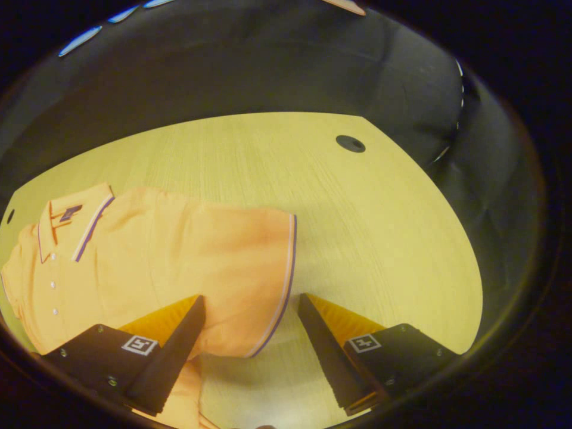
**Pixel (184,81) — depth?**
260 mm.

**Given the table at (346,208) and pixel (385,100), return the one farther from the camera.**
Pixel (385,100).

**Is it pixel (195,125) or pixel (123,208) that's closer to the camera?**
Pixel (123,208).

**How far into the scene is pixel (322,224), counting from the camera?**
191 mm.

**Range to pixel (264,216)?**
190 mm.

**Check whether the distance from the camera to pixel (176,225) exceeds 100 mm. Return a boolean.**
True

